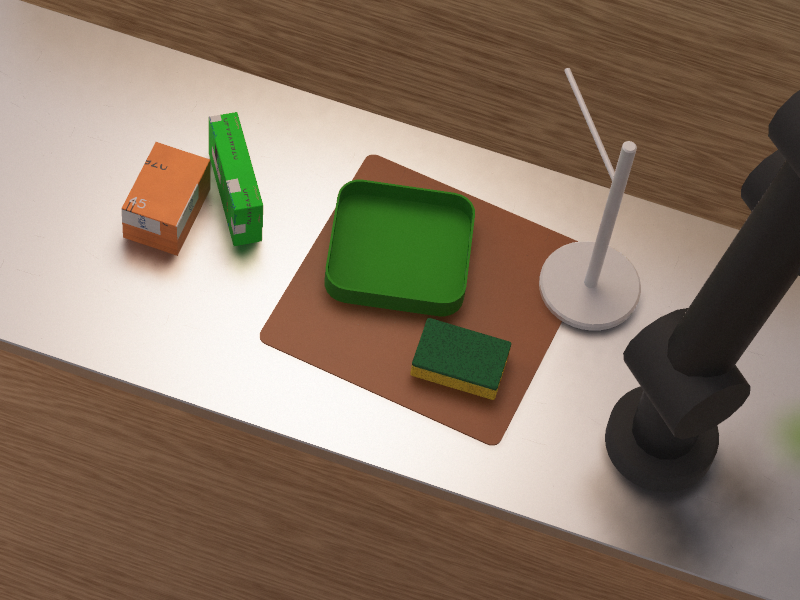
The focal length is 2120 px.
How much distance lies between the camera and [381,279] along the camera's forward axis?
9.190 feet

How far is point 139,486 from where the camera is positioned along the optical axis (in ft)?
10.913

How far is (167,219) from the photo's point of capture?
9.018 ft

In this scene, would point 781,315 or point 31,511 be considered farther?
point 31,511

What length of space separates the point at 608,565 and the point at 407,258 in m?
0.753

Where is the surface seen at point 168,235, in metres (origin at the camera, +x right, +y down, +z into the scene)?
(-0.302, -0.084, 2.768)

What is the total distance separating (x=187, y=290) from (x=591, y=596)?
0.903 meters

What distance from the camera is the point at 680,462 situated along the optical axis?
104.60 inches

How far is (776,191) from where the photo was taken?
7.513ft

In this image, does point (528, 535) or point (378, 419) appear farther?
point (528, 535)

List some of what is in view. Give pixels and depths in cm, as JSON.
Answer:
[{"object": "box", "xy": [166, 198], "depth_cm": 276.6}]

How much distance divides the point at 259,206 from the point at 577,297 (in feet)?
1.429

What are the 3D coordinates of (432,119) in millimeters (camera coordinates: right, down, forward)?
(52, -287, 3367)

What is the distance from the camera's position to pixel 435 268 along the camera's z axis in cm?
281.7

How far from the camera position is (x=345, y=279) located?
279.7 centimetres

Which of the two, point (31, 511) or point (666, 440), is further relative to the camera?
point (31, 511)

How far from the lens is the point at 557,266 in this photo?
111.03 inches

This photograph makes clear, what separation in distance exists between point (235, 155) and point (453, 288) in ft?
1.105
